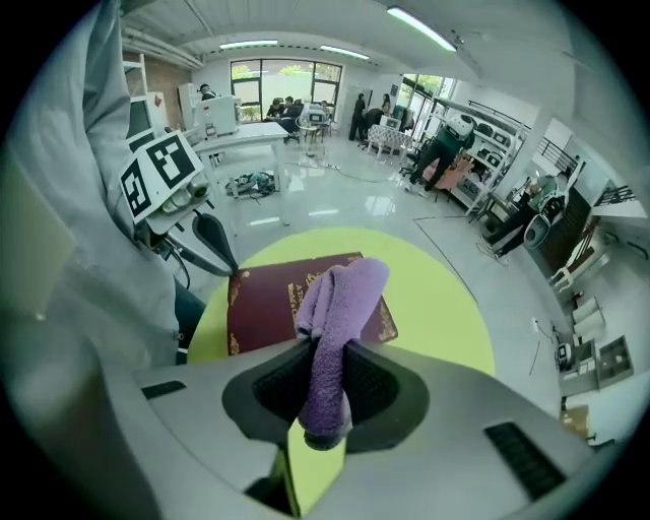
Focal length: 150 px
(1) Report the depth difference of the point at (417, 205) with respect to the point at (263, 364). Report lengths in centimetres.
Solution: Approx. 209 centimetres.
(2) How far into the scene is the point at (297, 133), counting from the camera? Report lengths in centimetres.
Solution: Approx. 327 centimetres.
(3) In this picture, how far from the camera is the point at (395, 198)? Report lengths in centimetres.
Solution: Approx. 213 centimetres.
